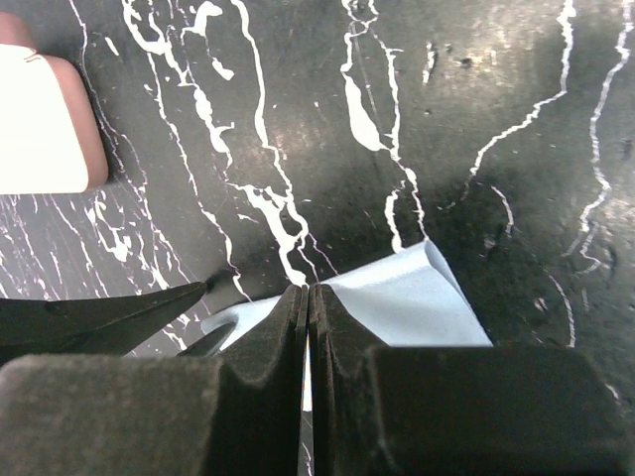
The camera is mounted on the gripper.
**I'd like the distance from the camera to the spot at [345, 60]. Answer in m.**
0.132 meters.

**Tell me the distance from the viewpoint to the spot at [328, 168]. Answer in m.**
0.150 meters.

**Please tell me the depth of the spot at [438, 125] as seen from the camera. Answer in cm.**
12.5 centimeters.

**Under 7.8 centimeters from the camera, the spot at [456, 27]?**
No.

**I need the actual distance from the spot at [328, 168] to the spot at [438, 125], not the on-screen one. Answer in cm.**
4.3 centimeters.

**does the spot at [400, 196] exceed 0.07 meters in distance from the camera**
Yes.

